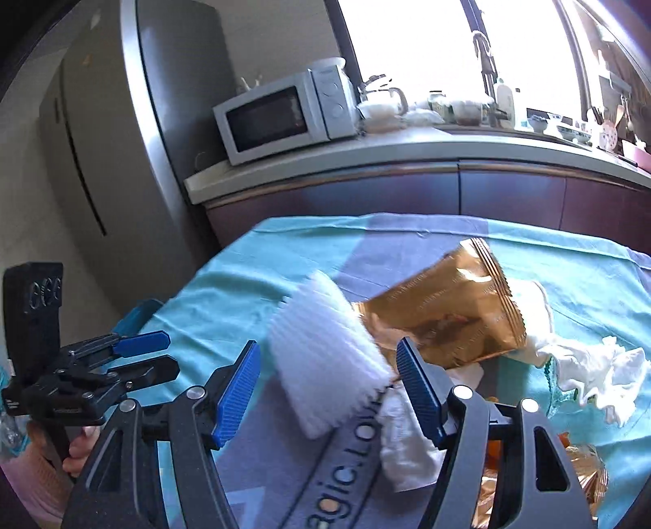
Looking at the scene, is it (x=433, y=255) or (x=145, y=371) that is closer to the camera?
(x=145, y=371)

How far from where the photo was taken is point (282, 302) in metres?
0.27

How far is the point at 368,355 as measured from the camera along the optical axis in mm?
138

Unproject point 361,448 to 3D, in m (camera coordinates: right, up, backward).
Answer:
(0.022, -0.105, -0.132)

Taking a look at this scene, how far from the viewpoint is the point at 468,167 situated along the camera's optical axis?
0.47 meters

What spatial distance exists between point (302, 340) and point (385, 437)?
0.287 ft

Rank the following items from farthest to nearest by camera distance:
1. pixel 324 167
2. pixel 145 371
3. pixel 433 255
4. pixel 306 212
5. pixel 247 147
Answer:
pixel 247 147 > pixel 306 212 > pixel 324 167 > pixel 433 255 > pixel 145 371

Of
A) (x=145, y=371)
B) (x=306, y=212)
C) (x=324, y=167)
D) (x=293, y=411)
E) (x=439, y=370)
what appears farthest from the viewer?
(x=306, y=212)

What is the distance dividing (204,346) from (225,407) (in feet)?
0.63

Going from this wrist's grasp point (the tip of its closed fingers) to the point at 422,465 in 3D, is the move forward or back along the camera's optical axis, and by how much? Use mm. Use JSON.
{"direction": "back", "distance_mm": 31}

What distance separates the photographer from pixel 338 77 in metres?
0.56

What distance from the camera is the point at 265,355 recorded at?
0.21 m

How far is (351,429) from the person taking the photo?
0.14 meters

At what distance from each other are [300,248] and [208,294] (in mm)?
144

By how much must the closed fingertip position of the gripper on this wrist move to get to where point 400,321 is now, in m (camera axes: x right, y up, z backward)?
(0.047, 0.010, -0.028)

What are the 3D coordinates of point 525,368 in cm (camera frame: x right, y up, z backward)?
(15.0, -6.6, -13.7)

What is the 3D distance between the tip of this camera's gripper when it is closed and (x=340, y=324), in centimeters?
3.3

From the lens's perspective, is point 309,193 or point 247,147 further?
point 247,147

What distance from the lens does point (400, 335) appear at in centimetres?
15.3

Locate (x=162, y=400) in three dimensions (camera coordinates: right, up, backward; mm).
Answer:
(-161, -116, -184)

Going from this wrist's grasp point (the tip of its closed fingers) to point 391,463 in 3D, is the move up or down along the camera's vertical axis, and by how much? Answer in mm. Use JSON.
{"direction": "down", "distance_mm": 62}

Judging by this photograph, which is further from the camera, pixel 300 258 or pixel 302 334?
pixel 300 258

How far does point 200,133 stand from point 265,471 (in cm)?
96.5

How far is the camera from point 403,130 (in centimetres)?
73.3

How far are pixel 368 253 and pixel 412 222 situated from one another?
89 millimetres

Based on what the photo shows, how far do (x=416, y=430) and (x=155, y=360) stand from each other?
0.16 meters

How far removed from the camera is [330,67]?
54.1 cm
